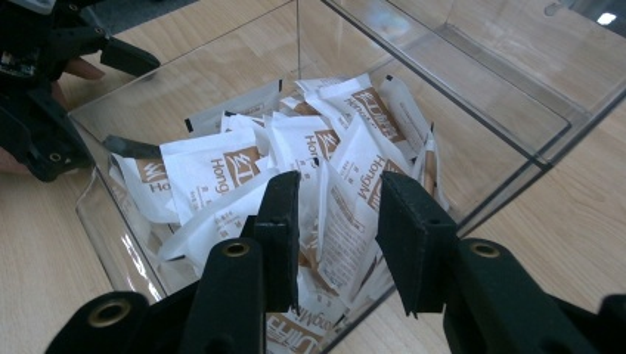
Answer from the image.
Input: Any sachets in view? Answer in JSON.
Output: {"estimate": true}
